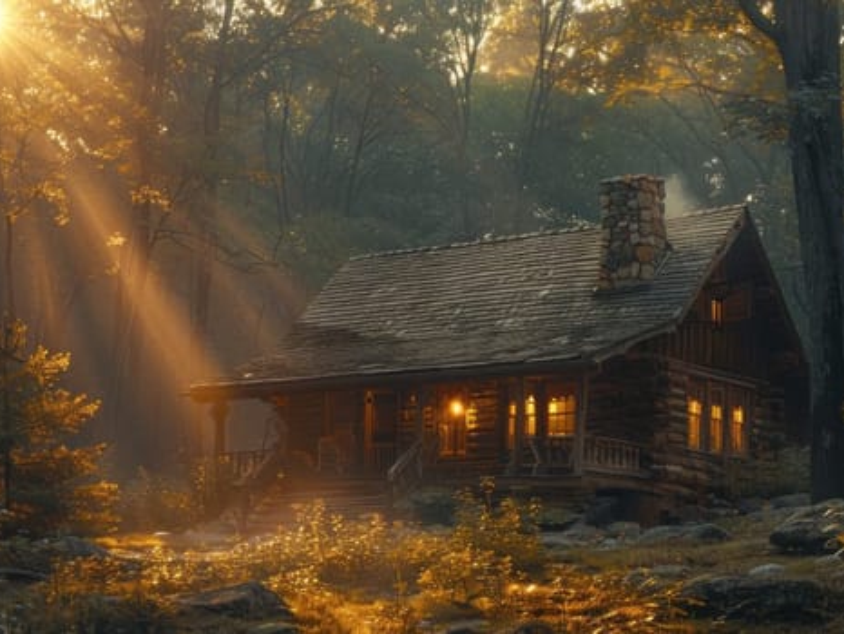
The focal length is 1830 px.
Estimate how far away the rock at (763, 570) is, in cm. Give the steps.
Edges: (747, 572), (784, 566)
Physical size ~ 35.9 cm
Apparent size = sqrt((784 - 747)**2 + (572 - 566)**2) = 37 px
Depth = focal length * physical size / apparent size = 1830 * 35.9 / 37 = 1775.6 cm
